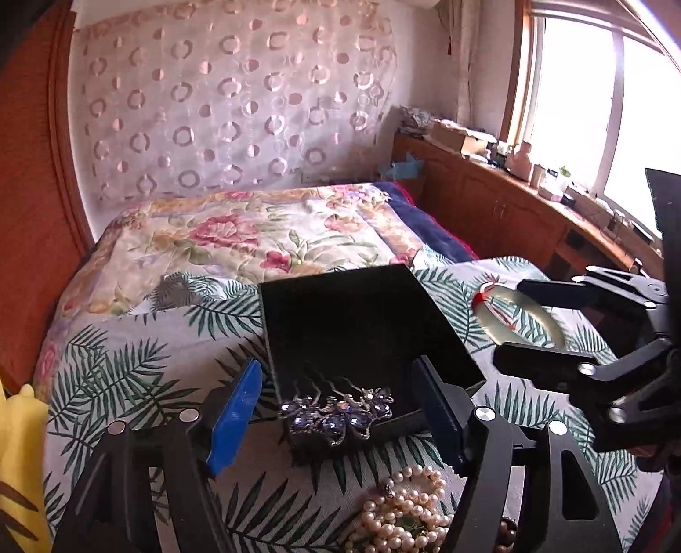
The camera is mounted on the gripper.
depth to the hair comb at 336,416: 12.0 cm
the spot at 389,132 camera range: 193.8 cm
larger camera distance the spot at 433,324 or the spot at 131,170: The spot at 131,170
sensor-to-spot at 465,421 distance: 6.9 cm
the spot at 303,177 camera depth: 195.3 cm
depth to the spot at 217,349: 21.3 cm
